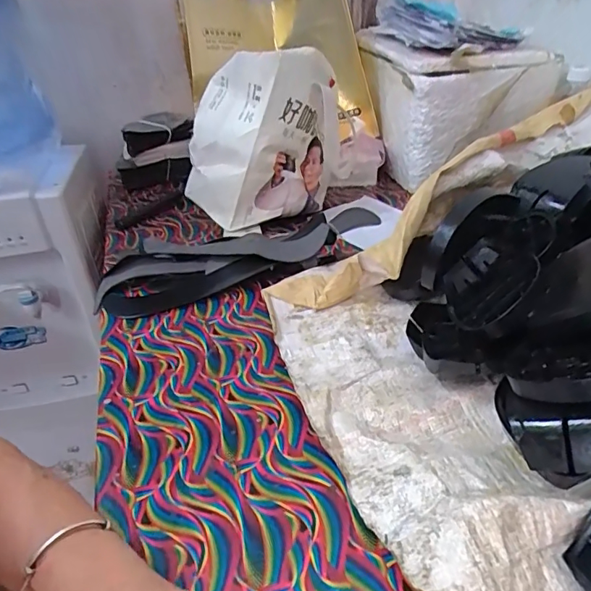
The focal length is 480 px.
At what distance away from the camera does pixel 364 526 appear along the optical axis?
1.123 ft

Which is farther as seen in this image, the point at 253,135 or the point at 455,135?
the point at 455,135

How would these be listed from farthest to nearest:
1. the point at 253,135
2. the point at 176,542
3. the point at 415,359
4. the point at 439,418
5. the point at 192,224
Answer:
the point at 192,224, the point at 253,135, the point at 415,359, the point at 439,418, the point at 176,542

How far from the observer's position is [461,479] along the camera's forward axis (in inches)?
13.67

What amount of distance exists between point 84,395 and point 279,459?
23.58 inches

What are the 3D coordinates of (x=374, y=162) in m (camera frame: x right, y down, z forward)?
(0.145, -0.243, 0.880)

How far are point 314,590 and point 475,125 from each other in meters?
0.734

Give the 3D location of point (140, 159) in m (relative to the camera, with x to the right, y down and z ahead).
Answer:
(-0.295, -0.258, 0.913)

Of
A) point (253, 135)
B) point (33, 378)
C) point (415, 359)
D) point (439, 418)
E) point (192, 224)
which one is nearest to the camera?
point (439, 418)

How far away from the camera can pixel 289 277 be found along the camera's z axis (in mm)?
599

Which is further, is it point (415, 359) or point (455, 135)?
point (455, 135)

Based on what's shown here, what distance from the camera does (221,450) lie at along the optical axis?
16.05 inches

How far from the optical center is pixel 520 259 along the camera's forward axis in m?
0.458

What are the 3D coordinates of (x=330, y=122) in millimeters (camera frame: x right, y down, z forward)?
(54, -267, 739)

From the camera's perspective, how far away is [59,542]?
0.267m

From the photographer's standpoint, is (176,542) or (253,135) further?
(253,135)

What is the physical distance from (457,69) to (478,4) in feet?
1.228

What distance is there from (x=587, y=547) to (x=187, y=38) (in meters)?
1.175

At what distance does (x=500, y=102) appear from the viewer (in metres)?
0.785

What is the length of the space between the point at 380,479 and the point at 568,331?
17.9cm

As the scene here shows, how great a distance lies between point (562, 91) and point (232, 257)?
626 mm

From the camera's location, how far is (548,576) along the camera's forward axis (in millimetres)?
305

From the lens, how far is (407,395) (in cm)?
44.1
